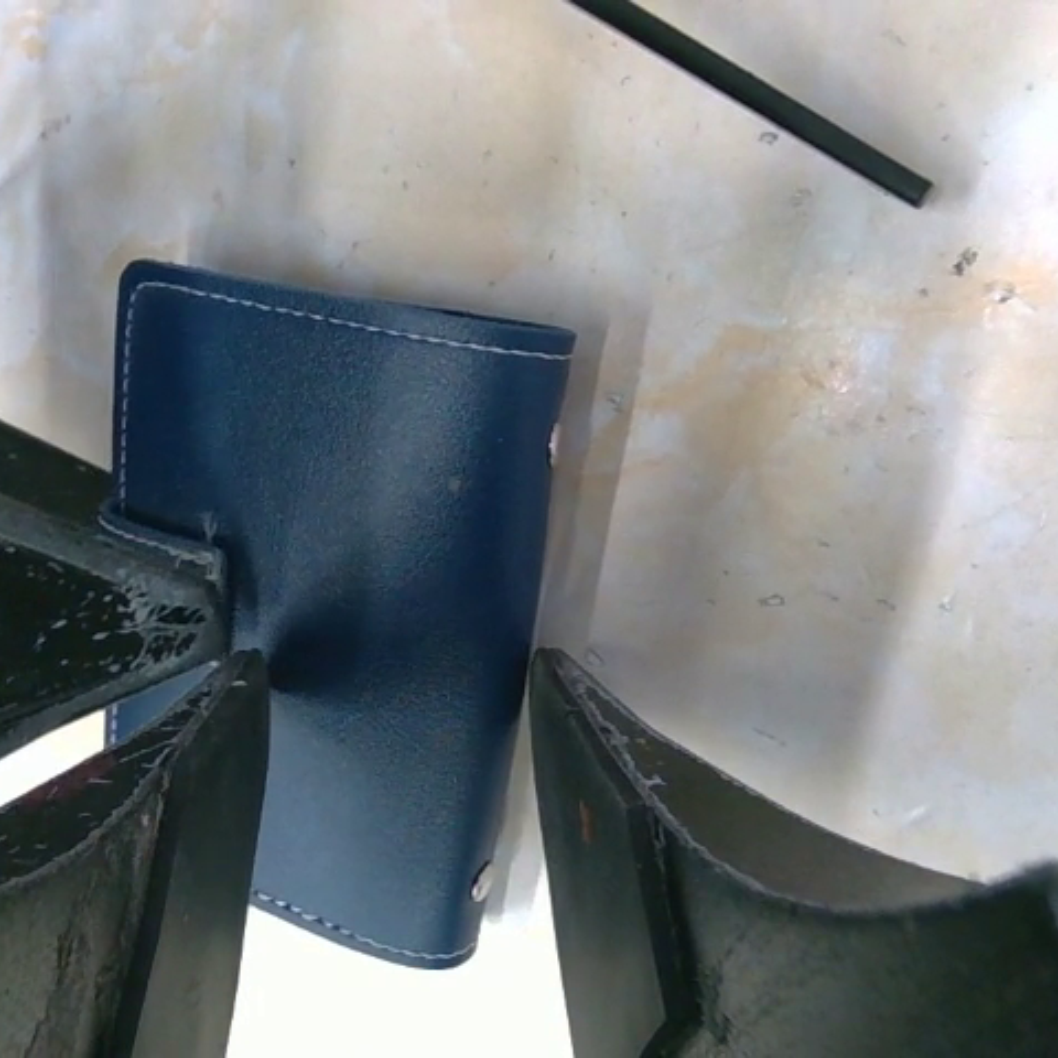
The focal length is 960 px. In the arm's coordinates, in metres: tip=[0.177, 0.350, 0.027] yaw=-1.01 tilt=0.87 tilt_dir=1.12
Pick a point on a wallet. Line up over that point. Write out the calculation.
Wallet: pixel (331, 419)
Where the gripper would land: (400, 666)
Error right in the image: about -0.006 m
Error up in the image: about 0.038 m
Image right, in the arm's axes = (cos(yaw), sin(yaw)) = (cos(-1.01), sin(-1.01)) = (0.532, -0.847)
Image up, in the arm's axes = (-sin(yaw), cos(yaw)) = (0.847, 0.532)
Move = error right * image right + error up * image up = -0.006 * (0.532, -0.847) + 0.038 * (0.847, 0.532) = (0.029, 0.025) m
New position = tip + move = (0.177, 0.350) + (0.029, 0.025) = (0.206, 0.375) m
Distance to move = sqrt(0.029^2 + 0.025^2) = 0.038 m
Already lined up (within 0.02 m)? 0.038 >= 0.02, so no
